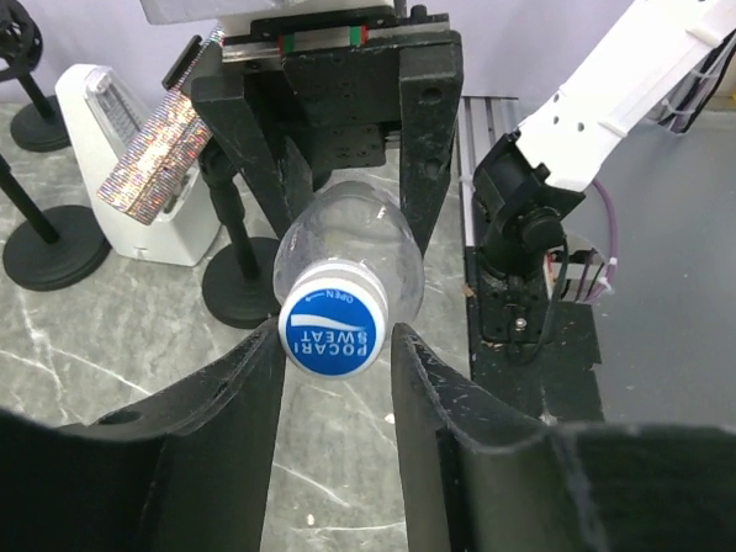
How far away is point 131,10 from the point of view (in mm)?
607

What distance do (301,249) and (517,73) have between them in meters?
0.599

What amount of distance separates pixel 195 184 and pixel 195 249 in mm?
69

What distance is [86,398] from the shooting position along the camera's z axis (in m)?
0.439

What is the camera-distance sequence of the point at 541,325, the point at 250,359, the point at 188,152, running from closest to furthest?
1. the point at 250,359
2. the point at 188,152
3. the point at 541,325

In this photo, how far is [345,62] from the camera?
16.1 cm

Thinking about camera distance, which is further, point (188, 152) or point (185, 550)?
point (188, 152)

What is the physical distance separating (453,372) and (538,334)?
0.396 m

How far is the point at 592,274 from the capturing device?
0.513m

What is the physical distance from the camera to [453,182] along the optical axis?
0.601m

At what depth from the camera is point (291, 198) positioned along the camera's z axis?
205 millimetres

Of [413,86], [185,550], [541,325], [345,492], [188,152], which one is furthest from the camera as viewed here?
[541,325]

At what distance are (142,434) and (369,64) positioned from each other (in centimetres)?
14.0

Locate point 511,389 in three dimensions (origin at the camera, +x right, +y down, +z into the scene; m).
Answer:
(0.132, 0.105, 0.446)

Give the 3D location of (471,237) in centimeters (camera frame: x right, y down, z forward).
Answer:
(11.7, -4.4, 54.7)

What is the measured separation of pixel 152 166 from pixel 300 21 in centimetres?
19.1

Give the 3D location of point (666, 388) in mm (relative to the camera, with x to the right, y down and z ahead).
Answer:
(276, 104, 447)

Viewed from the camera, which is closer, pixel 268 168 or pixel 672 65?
pixel 268 168

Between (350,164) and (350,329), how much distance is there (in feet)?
0.432

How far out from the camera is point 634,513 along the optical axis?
1.20 inches

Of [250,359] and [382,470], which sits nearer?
[250,359]

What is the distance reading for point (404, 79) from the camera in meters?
0.152

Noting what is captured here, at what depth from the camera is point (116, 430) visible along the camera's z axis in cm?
6.5
